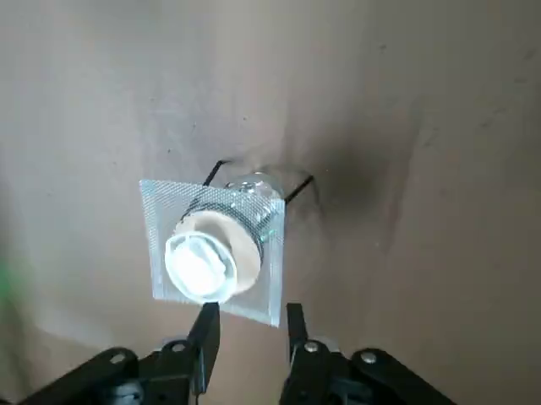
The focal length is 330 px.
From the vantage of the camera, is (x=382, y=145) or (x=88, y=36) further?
(x=88, y=36)

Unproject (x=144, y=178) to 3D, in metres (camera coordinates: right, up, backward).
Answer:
(-0.169, 0.034, -0.433)

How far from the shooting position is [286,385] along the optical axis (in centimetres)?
8.3

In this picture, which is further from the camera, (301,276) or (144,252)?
(144,252)

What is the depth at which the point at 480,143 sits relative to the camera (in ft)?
1.018

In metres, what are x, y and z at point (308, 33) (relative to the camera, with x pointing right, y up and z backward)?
(0.036, 0.164, -0.313)

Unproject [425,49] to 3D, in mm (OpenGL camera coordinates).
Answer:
(139, 140, -292)

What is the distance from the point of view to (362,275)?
402 mm

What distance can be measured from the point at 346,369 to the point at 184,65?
0.349m

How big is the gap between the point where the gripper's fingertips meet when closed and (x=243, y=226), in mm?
119

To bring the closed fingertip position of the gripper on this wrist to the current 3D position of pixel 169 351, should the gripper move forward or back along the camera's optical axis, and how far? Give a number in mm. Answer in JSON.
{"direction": "back", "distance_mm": 51}

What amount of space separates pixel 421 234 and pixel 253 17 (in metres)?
0.289

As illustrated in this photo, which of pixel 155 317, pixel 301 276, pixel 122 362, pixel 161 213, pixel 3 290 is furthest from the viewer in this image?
pixel 3 290

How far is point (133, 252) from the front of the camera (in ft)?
1.618

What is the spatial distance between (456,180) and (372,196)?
0.275ft

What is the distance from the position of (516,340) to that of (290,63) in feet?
1.335

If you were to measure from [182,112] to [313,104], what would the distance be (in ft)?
0.505

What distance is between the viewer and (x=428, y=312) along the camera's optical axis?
0.397m

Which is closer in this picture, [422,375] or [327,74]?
[327,74]

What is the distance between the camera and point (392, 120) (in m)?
0.323

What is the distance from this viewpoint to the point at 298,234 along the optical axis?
0.403 m

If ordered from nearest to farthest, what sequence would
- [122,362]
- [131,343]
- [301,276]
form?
[122,362], [301,276], [131,343]

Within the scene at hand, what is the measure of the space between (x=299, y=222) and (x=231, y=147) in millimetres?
121

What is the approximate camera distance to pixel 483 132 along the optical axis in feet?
1.004

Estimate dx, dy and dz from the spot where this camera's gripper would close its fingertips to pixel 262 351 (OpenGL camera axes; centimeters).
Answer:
(-0.6, -17.3, -34.6)

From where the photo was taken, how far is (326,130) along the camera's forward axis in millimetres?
344

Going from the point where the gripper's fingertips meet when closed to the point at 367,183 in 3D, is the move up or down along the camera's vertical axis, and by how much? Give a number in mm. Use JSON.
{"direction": "up", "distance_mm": 77}
